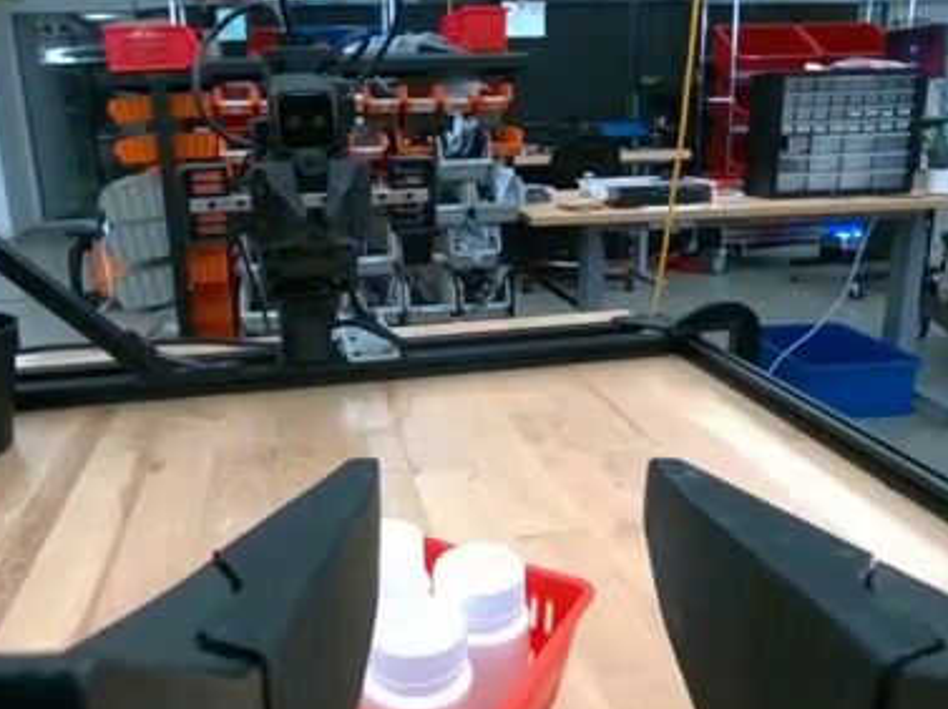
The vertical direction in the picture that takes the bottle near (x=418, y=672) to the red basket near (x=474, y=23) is up.
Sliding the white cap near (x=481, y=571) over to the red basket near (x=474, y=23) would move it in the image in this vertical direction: up.
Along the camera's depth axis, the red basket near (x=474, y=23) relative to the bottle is farther.
